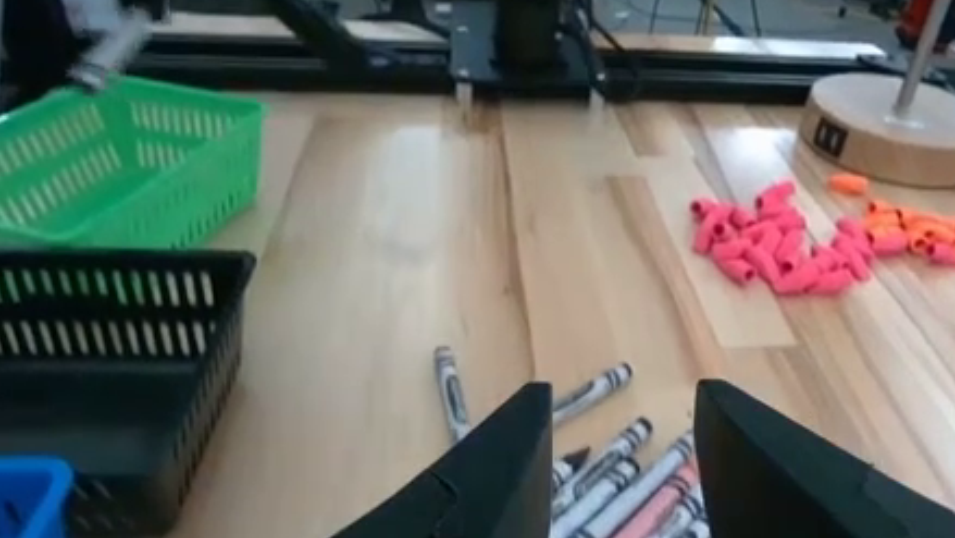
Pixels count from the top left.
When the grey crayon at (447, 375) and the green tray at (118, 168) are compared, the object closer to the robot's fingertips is the grey crayon.
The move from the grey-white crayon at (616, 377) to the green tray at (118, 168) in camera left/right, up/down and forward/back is 28.6 cm left, 11.0 cm up and 9.5 cm forward.
